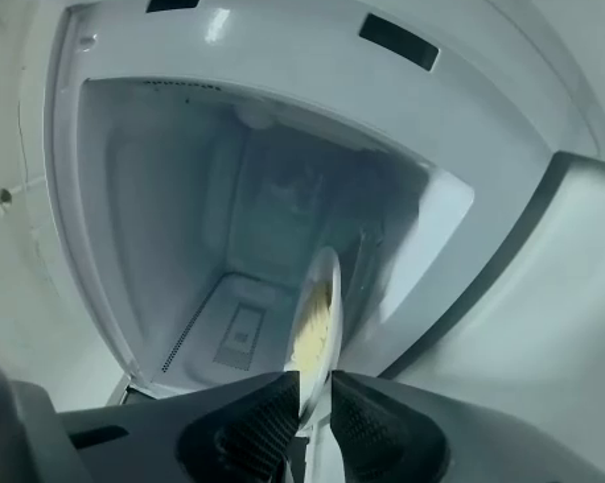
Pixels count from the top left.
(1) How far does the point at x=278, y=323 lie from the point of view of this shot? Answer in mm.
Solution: 344
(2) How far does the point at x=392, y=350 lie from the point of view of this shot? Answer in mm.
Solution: 106
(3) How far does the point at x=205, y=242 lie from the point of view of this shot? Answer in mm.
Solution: 321
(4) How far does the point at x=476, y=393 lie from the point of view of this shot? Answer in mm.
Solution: 61
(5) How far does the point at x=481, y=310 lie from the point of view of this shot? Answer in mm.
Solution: 83
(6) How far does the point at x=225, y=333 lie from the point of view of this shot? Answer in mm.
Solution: 295
